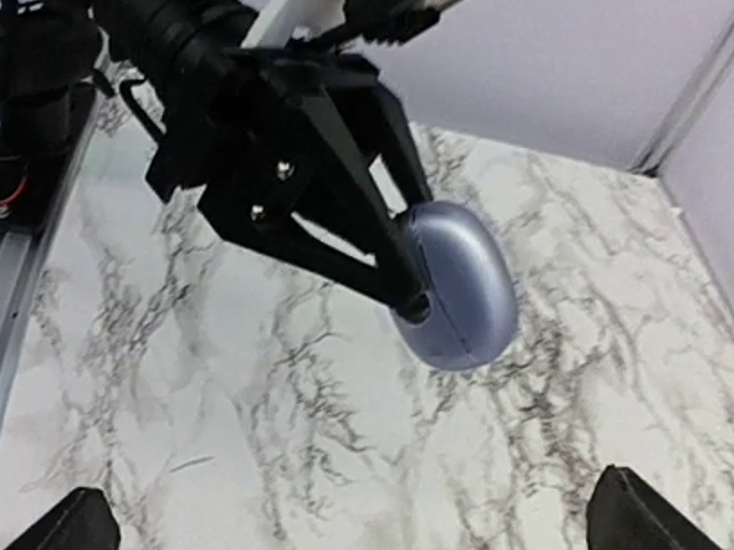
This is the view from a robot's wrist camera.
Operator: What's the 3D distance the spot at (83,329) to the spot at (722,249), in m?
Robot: 0.729m
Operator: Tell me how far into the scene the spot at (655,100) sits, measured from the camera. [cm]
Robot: 79.2cm
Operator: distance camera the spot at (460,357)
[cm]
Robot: 22.3cm
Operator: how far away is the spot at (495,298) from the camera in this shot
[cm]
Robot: 21.3cm
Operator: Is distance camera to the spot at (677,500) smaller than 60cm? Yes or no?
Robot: yes
